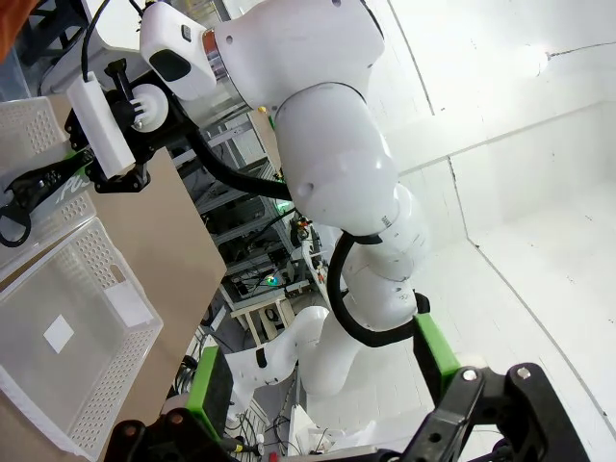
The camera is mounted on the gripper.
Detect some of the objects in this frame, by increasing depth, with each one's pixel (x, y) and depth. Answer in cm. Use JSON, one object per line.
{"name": "white plastic basket", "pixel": [31, 135], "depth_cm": 41.2}
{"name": "white plastic basket", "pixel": [78, 327], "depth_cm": 43.6}

